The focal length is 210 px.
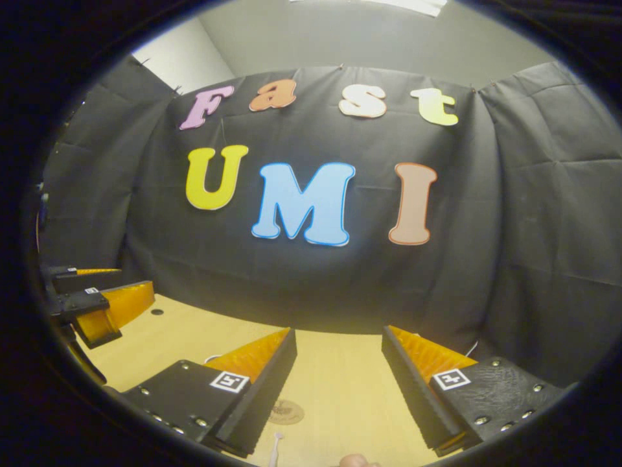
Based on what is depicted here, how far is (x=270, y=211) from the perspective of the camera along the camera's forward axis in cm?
71.5

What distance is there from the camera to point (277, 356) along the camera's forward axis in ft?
0.325

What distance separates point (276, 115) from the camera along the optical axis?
74.6 centimetres

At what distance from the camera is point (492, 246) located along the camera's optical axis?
522mm

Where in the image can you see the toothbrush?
(275, 449)

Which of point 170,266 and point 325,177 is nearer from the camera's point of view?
point 325,177

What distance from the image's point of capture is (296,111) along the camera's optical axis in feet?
2.423

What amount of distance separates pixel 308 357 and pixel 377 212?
0.530 m

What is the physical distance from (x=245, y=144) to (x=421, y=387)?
0.909m

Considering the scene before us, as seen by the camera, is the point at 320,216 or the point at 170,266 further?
the point at 170,266

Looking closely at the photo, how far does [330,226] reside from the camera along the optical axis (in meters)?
0.656

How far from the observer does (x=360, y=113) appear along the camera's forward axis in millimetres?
703

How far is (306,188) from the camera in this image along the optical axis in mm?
688

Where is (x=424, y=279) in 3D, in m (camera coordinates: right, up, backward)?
(0.370, -0.172, -0.601)

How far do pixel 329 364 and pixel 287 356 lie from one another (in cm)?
43.6

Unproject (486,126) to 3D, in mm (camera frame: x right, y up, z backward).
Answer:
(771, 581, -572)

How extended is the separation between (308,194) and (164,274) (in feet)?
2.483

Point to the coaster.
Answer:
[286, 412]

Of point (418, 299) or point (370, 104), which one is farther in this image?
point (370, 104)
